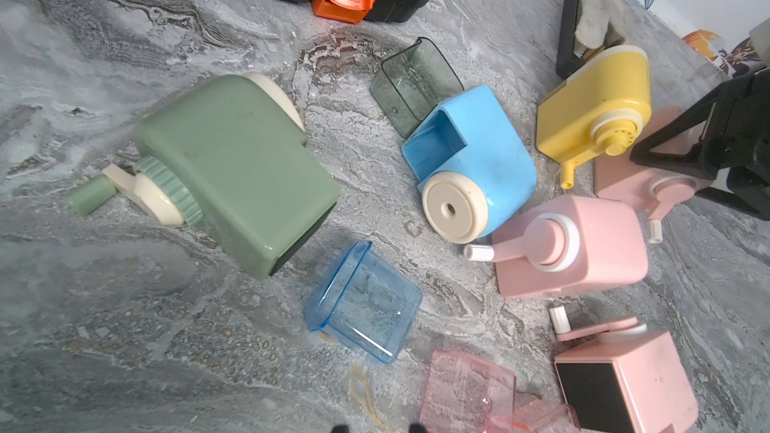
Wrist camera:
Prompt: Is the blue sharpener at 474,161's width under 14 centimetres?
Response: yes

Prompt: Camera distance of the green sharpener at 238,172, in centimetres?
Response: about 14.7 centimetres

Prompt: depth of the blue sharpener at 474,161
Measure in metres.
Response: about 0.210 metres

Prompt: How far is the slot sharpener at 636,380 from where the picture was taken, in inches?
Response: about 8.8 inches

